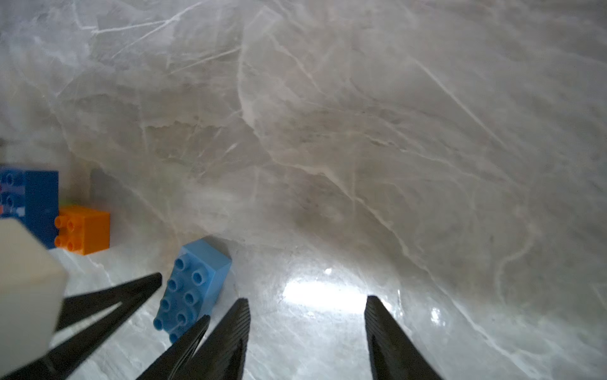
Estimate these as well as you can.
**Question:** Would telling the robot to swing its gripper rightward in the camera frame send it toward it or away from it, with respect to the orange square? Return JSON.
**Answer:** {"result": "away from it"}

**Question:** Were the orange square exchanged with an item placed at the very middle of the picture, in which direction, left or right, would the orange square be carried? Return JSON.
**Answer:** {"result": "right"}

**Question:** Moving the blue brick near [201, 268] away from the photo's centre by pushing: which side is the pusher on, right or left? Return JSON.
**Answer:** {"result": "right"}

